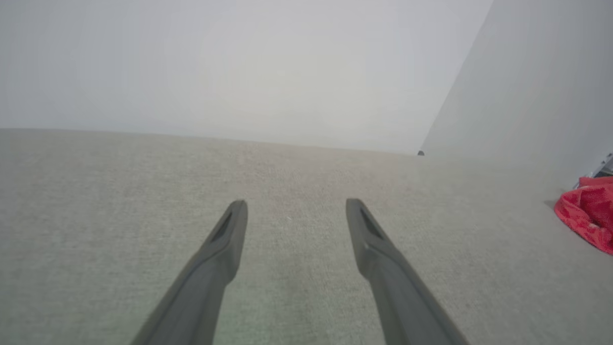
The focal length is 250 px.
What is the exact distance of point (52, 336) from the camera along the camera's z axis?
116mm

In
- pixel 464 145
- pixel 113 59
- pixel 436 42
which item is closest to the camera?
pixel 113 59

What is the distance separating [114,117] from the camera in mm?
464

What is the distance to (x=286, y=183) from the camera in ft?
0.851

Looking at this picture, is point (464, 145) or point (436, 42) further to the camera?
point (464, 145)

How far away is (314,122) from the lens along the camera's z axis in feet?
1.883

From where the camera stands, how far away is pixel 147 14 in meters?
0.384

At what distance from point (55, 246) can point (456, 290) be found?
28.3 centimetres

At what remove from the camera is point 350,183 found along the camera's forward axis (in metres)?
0.285

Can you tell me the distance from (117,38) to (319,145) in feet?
1.458

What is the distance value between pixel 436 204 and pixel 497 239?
6.4cm

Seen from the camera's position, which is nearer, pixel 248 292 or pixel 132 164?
pixel 248 292

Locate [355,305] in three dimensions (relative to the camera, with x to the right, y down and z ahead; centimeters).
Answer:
(3.2, 8.6, 16.3)

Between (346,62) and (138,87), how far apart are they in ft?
1.337

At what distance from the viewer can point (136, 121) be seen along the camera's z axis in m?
0.479

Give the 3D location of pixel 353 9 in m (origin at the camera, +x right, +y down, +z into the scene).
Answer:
(0.089, -0.305, 0.453)

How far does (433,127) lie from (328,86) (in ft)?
1.271

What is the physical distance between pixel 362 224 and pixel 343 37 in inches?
19.06

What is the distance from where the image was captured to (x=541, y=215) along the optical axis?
317 millimetres

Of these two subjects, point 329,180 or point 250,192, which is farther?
point 329,180

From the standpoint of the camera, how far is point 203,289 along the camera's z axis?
0.066 metres

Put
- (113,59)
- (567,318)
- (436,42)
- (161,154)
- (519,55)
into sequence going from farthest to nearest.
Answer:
(519,55)
(436,42)
(113,59)
(161,154)
(567,318)

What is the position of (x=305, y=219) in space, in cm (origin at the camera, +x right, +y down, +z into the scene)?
(-0.1, 4.1, 21.8)
